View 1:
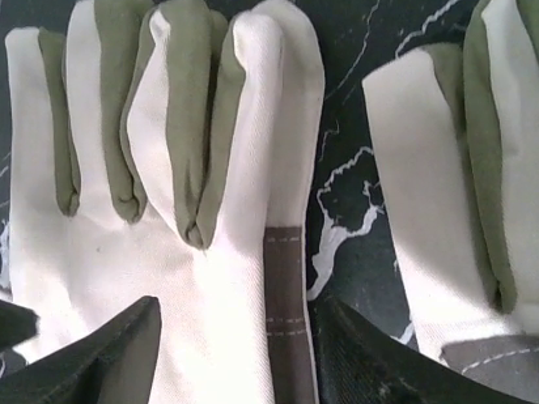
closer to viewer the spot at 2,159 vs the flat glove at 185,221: The flat glove at 185,221
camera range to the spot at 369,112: 7 in
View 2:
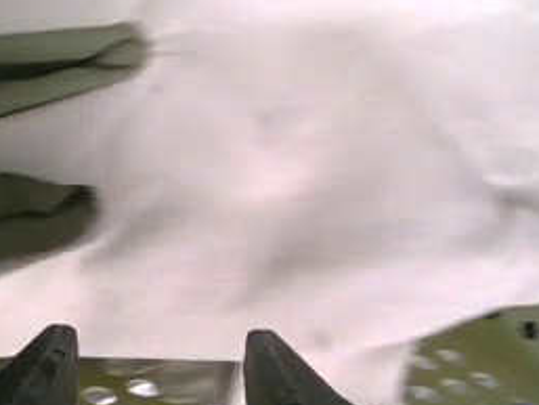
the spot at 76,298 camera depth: 7 in
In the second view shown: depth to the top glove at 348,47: 8 in
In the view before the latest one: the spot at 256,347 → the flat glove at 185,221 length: 2 in
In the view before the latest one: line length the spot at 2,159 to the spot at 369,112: 9 in
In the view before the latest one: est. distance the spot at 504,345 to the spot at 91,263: 6 in
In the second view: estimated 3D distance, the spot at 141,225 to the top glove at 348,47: 3 in
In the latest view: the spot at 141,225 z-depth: 7 in
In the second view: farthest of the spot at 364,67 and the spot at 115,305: The spot at 364,67
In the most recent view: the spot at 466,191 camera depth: 8 in
